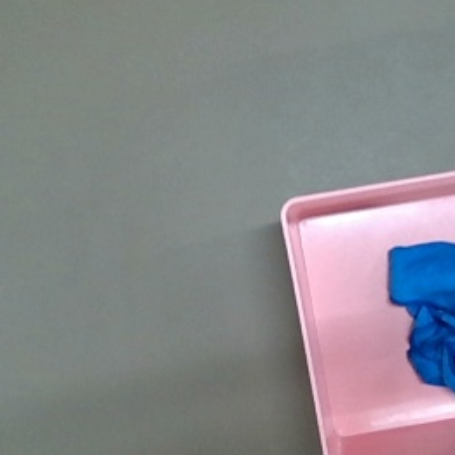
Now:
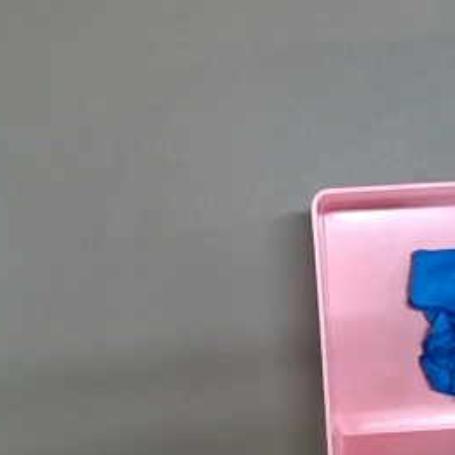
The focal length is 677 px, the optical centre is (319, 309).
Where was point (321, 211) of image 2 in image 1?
[293, 220]
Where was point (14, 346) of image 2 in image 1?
[10, 382]
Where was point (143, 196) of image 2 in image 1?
[120, 222]
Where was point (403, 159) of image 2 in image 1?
[370, 160]
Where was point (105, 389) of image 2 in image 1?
[103, 415]
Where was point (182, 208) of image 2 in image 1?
[159, 230]
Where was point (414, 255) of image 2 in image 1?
[390, 253]
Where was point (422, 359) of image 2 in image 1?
[410, 354]
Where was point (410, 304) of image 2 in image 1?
[392, 301]
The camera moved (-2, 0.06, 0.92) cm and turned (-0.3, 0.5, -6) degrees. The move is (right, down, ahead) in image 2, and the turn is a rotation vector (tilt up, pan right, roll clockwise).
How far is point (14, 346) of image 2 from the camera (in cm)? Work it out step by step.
Match in image 1: (10, 382)
Lens distortion: small
Corrected for the turn = (10, 382) rotated by (0.3, -0.5, 6) degrees = (-3, 346)
Parallax in x = -3 - 14 = -17 px
Pixels from centre = -3 - 319 = -322 px
Depth = (focal length × move right - pixels from centre × move ahead) / parallax = (677 × (-2) - (-322) × 0.92) / (-17) = (-1354 - (-296.24)) / (-17) = -1057.76 / (-17) = 62.2 cm
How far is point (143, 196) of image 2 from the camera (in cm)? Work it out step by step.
Match in image 1: (120, 222)
Lens distortion: small
Corrected for the turn = (120, 222) rotated by (0.3, -0.5, 6) degrees = (124, 197)
Parallax in x = 124 - 143 = -19 px
Pixels from centre = 124 - 319 = -195 px
Depth = (focal length × move right - pixels from centre × move ahead) / parallax = (677 × (-2) - (-195) × 0.92) / (-19) = (-1354 - (-179.4)) / (-19) = -1174.6 / (-19) = 61.8 cm
